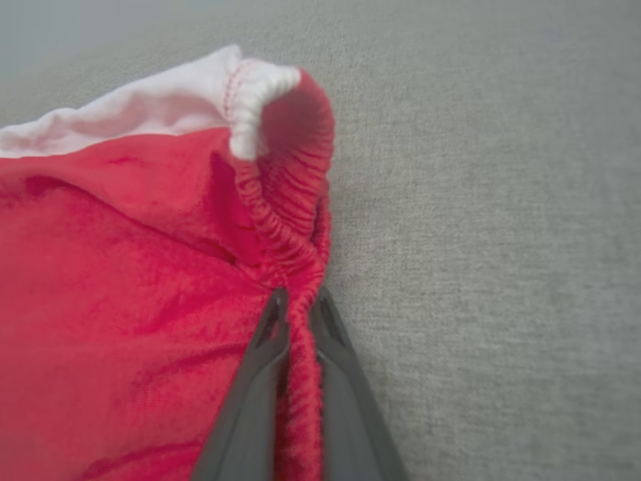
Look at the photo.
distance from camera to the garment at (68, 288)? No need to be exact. ~0.11 m
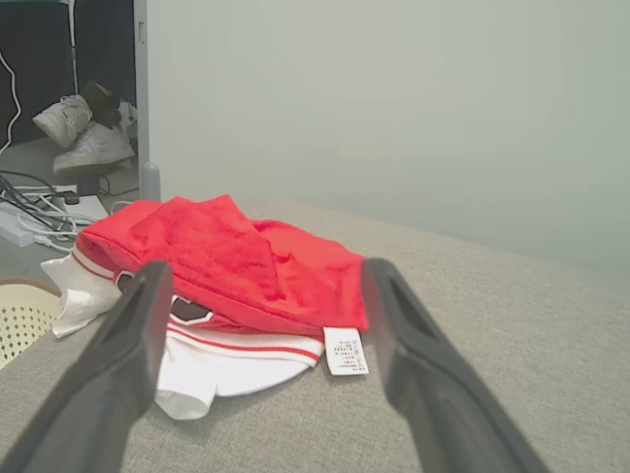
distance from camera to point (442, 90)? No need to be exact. ~0.74 m
